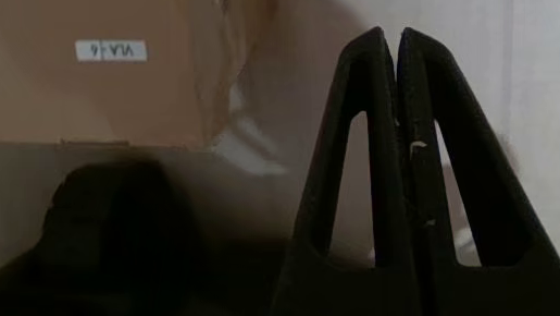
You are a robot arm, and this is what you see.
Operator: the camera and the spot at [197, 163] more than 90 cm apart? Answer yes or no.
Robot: no
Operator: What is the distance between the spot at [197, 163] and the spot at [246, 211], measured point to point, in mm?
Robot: 64 mm
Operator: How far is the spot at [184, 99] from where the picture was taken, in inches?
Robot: 14.9 in
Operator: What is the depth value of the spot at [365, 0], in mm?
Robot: 511 mm
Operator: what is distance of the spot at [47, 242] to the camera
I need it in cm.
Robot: 57.1 cm
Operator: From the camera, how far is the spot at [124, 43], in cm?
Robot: 37.3 cm
